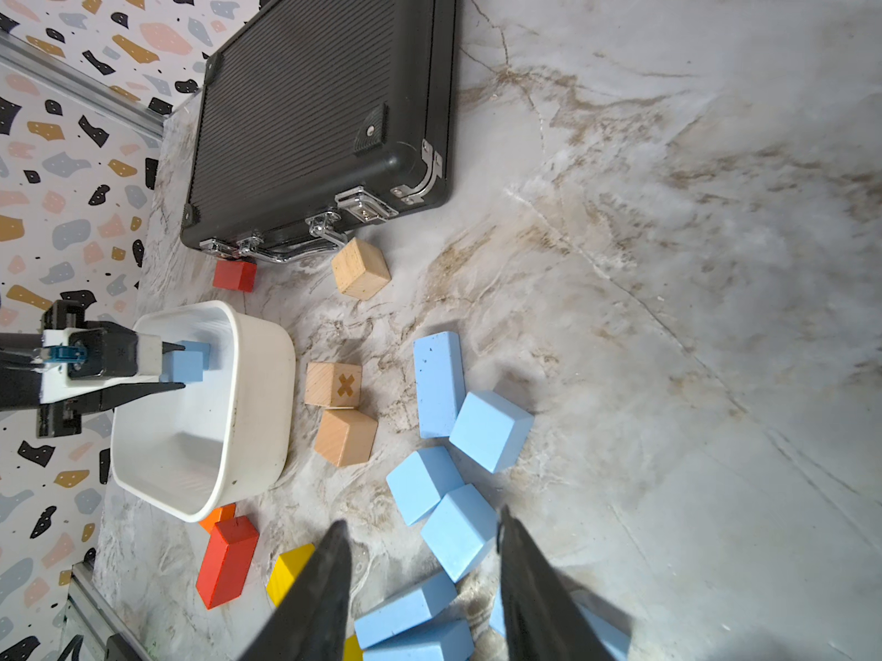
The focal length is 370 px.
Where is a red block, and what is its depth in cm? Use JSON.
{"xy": [233, 535], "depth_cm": 32.6}
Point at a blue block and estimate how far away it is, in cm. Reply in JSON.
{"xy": [439, 363], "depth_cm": 23.7}
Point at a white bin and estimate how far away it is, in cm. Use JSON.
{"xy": [200, 439], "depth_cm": 41.7}
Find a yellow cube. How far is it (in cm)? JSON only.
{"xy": [288, 561], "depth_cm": 27.4}
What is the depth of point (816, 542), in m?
0.143
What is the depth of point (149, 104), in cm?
66.5
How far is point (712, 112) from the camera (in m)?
0.183
